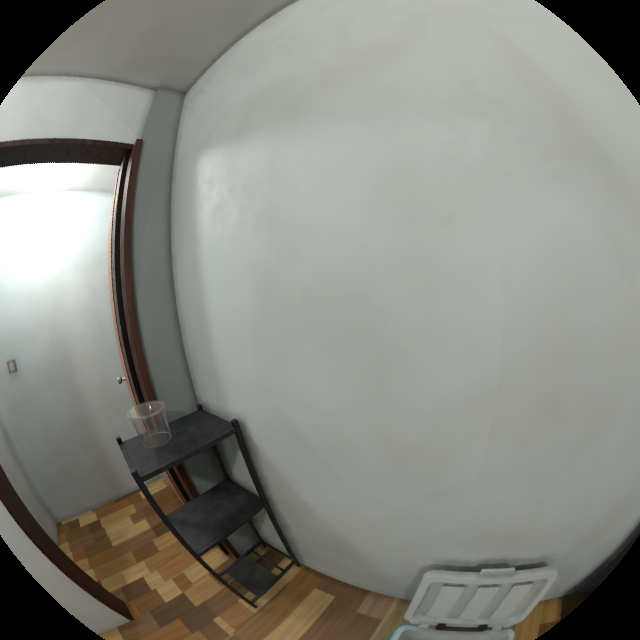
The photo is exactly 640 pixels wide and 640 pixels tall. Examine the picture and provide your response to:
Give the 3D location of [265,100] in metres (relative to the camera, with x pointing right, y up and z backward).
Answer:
(-0.143, 0.577, -0.405)

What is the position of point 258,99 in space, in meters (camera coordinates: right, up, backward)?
(-0.168, 0.604, -0.416)

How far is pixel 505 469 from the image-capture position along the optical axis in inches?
10.19

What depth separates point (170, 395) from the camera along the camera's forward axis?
0.70 m

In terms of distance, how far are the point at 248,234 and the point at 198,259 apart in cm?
24.7

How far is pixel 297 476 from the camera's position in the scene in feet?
1.79

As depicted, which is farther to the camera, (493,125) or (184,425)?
(184,425)

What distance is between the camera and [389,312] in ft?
1.15

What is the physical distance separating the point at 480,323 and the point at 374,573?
0.95 m

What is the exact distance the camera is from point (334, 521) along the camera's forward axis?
20.00 inches

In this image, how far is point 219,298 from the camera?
23.07 inches

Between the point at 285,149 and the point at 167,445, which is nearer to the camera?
the point at 285,149

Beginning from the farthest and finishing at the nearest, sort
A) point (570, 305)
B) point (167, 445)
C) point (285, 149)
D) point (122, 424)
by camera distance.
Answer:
point (122, 424) > point (167, 445) > point (285, 149) > point (570, 305)

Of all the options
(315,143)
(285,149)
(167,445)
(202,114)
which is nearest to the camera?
(315,143)

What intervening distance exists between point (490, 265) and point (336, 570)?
122.0cm

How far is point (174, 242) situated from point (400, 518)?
111.0cm

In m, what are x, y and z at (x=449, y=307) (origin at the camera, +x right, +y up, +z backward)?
(0.186, 0.018, -0.299)

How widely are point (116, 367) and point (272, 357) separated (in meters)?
1.67

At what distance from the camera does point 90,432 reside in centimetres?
97.2

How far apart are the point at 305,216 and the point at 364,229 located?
0.12m

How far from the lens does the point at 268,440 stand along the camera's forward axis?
0.58m

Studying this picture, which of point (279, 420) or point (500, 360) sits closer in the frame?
point (500, 360)

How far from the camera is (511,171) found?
204 mm
